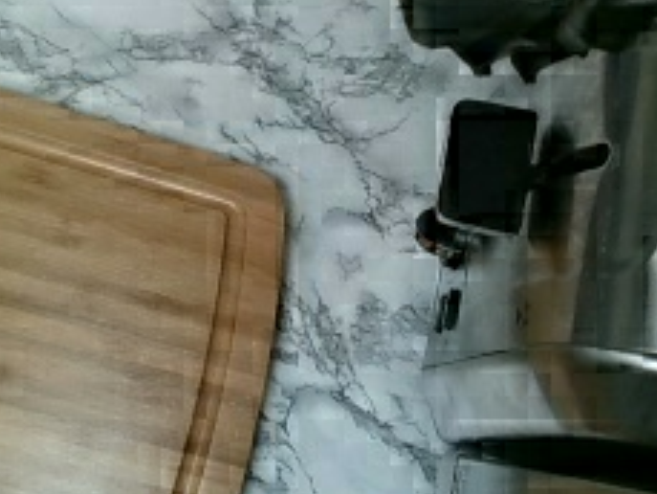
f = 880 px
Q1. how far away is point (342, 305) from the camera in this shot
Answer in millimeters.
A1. Roughly 400 millimeters.

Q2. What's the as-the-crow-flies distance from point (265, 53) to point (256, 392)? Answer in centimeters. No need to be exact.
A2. 16 centimeters

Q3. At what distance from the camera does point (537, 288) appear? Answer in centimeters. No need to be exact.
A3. 26 centimeters.

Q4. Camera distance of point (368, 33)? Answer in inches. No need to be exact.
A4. Its depth is about 17 inches.

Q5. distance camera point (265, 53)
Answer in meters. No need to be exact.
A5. Around 0.42 meters.

